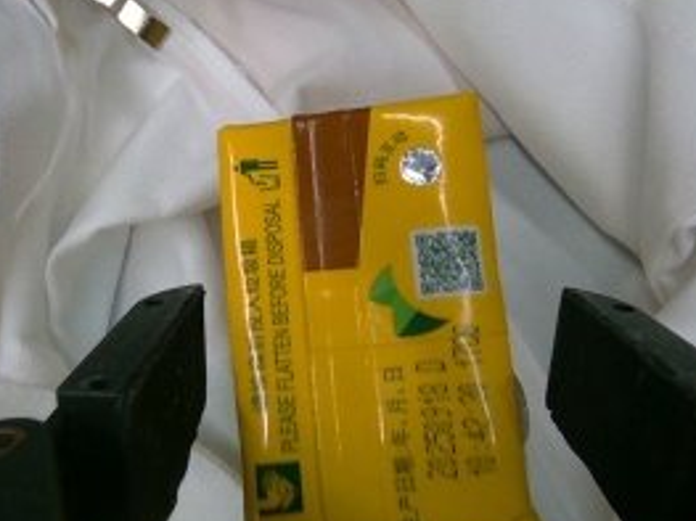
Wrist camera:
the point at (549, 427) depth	18.4 centimetres.
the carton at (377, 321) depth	8.0 centimetres.
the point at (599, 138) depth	17.9 centimetres.
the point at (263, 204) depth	8.5 centimetres.
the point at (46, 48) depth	14.3 centimetres.
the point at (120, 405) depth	6.4 centimetres.
